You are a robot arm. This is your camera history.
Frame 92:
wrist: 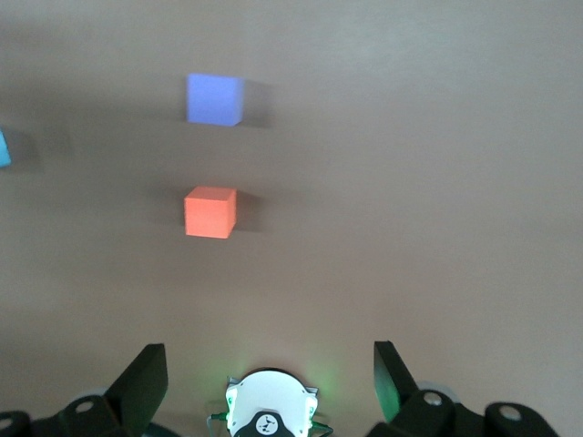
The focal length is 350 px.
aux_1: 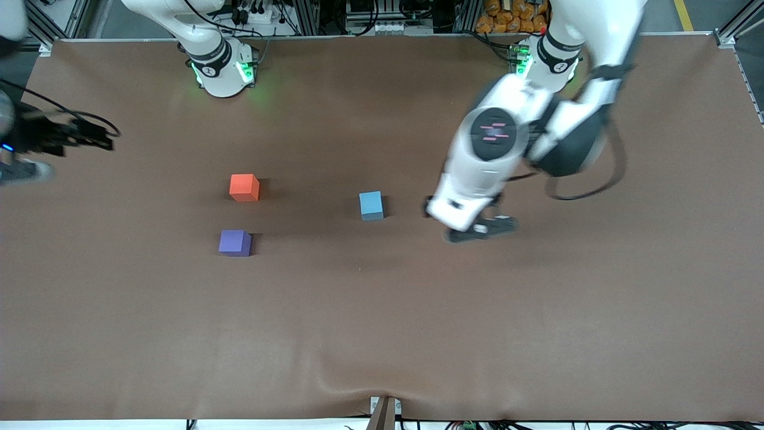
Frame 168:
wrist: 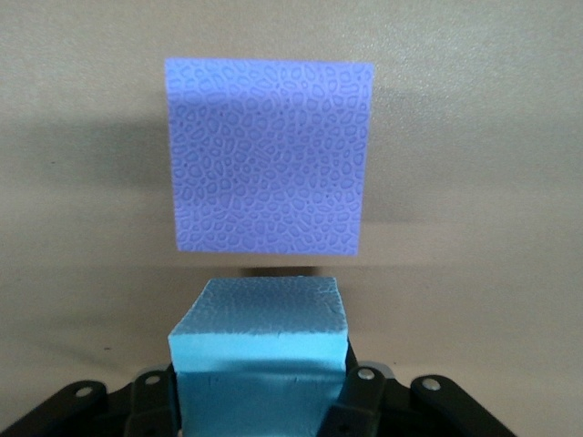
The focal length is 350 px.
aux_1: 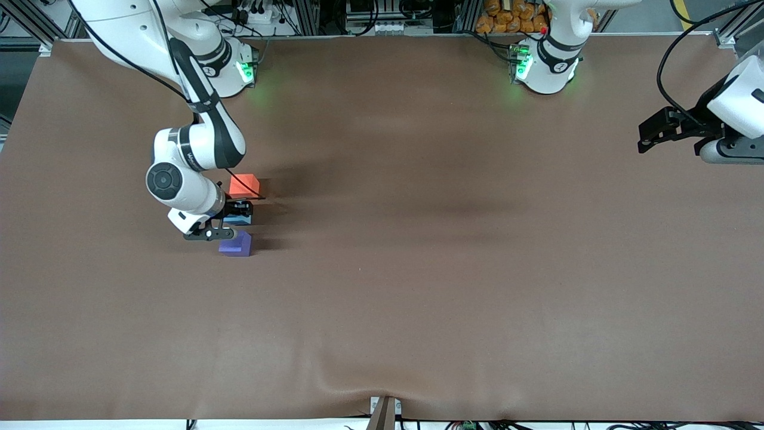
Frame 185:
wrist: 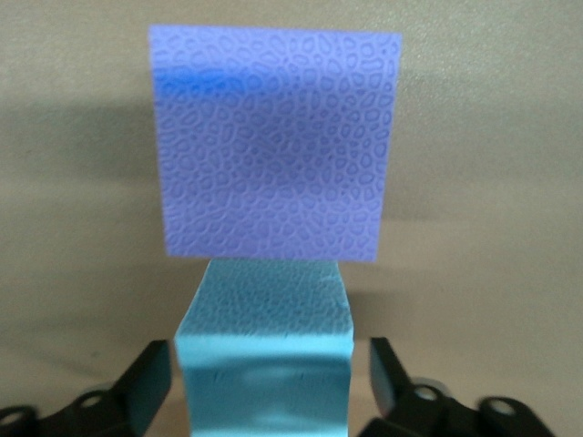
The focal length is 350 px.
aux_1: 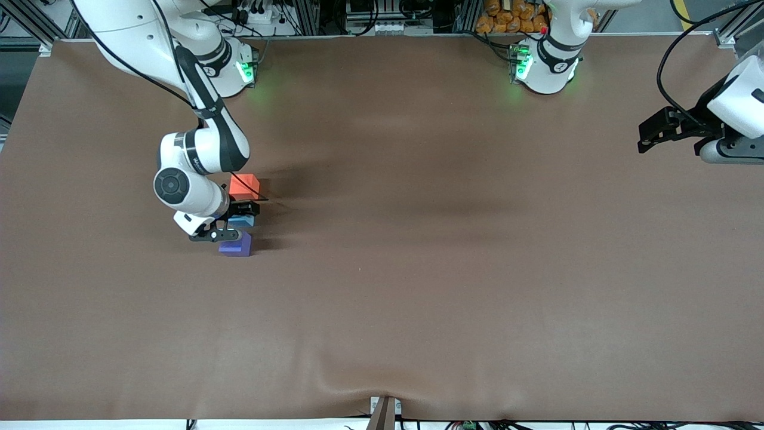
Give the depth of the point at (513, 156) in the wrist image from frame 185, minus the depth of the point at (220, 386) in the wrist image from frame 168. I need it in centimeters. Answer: 3.7
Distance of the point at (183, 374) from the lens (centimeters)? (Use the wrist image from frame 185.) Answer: 11.6
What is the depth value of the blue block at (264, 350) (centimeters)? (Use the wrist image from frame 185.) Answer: 11.4
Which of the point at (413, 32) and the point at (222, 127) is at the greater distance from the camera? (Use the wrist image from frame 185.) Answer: point at (413, 32)
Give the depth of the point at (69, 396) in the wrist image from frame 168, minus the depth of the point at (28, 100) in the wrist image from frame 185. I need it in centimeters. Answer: -3.8
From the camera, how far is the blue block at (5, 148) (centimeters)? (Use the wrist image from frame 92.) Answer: 55.3
